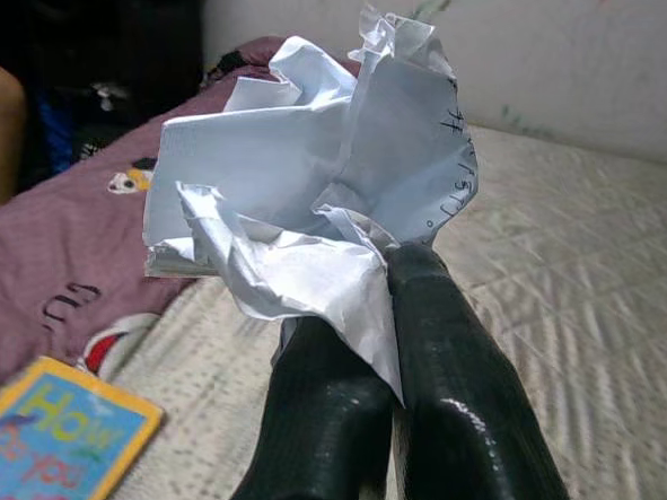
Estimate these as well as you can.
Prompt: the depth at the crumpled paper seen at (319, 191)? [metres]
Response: roughly 0.104 m

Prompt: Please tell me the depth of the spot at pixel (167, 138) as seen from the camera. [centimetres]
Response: roughly 9.1 cm

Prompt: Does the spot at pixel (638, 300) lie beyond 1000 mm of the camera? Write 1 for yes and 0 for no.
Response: 0

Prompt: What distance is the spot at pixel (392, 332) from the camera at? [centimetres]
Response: roughly 6.7 cm

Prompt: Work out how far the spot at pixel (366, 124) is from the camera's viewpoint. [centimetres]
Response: roughly 10.1 cm

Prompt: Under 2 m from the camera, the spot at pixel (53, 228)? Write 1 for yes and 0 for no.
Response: 1

